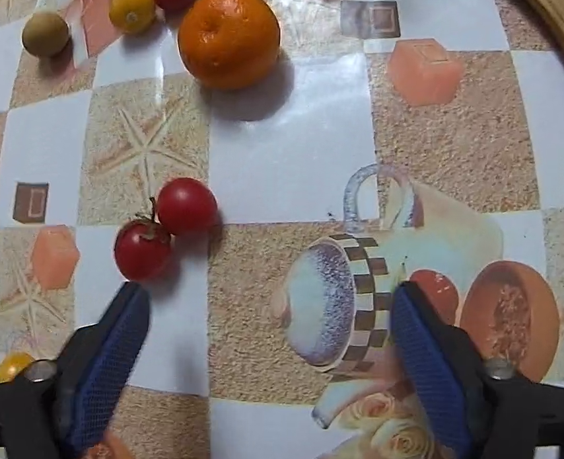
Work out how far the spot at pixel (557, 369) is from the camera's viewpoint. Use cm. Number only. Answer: 11.9
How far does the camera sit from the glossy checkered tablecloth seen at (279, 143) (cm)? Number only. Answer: 14.9
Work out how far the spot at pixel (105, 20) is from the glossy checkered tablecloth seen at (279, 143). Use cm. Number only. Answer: 11.7
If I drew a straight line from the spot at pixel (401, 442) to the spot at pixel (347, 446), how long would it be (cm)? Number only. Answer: 2.0
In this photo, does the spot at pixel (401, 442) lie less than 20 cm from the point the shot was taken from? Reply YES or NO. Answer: YES
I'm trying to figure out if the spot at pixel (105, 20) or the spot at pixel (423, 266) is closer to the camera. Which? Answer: spot at pixel (423, 266)
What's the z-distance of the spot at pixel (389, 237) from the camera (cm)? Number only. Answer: 13.8
